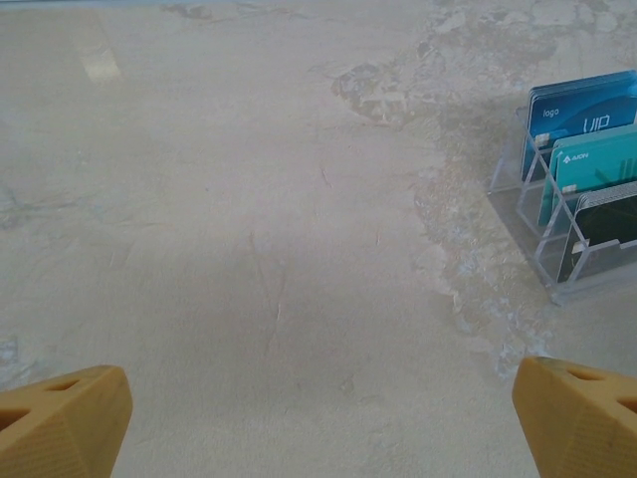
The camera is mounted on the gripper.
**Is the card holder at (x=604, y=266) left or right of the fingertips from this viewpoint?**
right

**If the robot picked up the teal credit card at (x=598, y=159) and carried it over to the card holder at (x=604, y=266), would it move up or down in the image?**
down

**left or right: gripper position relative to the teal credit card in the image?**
left

